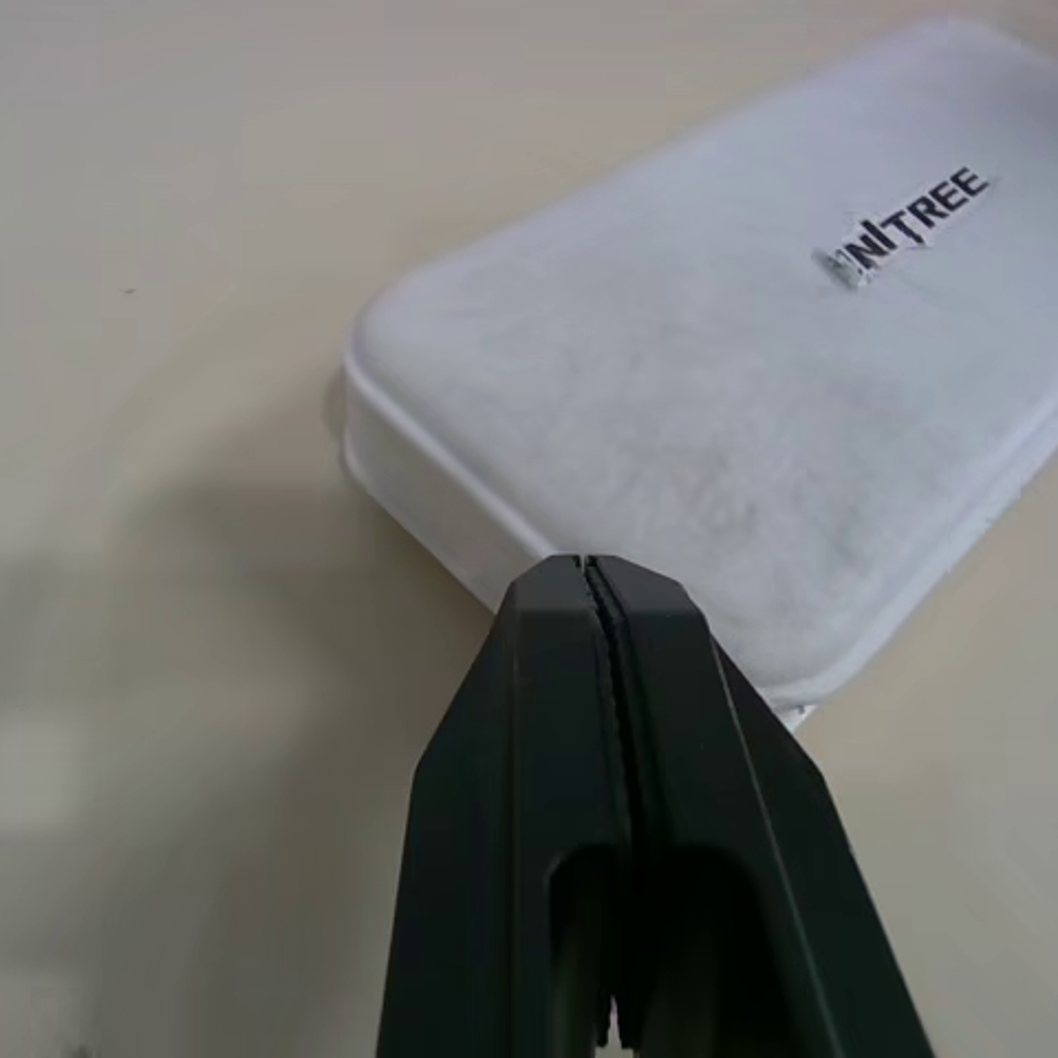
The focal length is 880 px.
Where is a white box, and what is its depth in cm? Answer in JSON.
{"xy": [768, 369], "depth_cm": 12.3}
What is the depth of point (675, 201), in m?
0.142
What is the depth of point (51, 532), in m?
0.140
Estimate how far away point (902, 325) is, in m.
0.133
